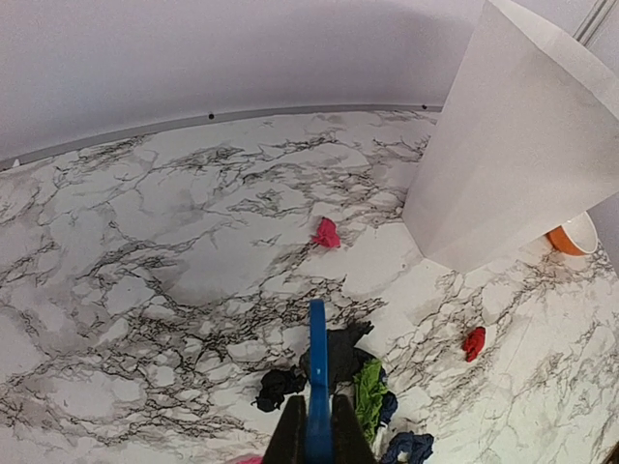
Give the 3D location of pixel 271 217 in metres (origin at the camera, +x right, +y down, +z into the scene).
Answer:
(-0.054, -0.026, 0.394)

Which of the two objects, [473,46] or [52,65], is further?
[52,65]

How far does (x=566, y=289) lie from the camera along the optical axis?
0.434 m

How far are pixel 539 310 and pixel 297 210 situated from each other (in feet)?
1.263

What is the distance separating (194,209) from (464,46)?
1.734 feet

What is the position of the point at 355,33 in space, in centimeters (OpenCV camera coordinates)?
(5.9, -30.4, 41.7)

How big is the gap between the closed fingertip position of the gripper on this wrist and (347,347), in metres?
0.233

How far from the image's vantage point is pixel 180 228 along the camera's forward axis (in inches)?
14.32

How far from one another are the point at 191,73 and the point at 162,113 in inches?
3.33

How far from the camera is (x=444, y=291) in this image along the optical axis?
0.389m

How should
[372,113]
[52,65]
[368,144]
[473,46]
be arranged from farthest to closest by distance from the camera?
1. [372,113]
2. [368,144]
3. [52,65]
4. [473,46]

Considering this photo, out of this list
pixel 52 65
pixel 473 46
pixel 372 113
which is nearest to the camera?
pixel 473 46

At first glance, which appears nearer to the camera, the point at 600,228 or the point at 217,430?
the point at 217,430

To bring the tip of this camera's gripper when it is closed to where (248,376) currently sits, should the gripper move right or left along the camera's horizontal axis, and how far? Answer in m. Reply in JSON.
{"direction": "left", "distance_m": 0.068}

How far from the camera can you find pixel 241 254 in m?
0.363

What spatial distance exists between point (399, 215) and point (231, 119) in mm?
291

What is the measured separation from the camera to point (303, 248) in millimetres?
382

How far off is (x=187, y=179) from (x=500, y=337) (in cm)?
46.1

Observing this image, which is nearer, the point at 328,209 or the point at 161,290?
the point at 161,290

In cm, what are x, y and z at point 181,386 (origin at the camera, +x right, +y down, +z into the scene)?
(-13.3, 14.6, 28.3)

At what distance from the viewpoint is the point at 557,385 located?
34.8 cm

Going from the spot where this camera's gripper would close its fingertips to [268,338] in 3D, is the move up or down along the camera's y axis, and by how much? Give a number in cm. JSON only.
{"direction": "down", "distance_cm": 5.0}

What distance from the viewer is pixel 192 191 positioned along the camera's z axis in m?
0.391

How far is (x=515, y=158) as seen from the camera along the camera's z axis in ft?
0.746

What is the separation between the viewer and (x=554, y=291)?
0.426 meters

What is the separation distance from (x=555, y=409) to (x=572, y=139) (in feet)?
1.239

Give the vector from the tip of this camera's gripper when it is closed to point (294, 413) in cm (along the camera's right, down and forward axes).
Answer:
(-0.7, -0.6, -1.4)
